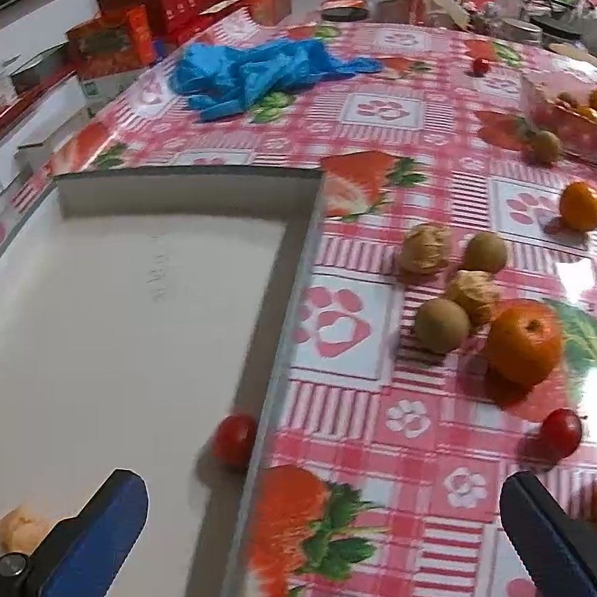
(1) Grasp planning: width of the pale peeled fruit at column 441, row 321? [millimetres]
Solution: 26
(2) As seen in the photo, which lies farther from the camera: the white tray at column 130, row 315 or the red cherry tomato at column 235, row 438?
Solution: white tray
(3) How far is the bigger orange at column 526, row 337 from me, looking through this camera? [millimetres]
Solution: 176
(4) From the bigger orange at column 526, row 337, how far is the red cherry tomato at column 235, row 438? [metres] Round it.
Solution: 0.13
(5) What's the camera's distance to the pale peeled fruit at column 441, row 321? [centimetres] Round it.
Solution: 19
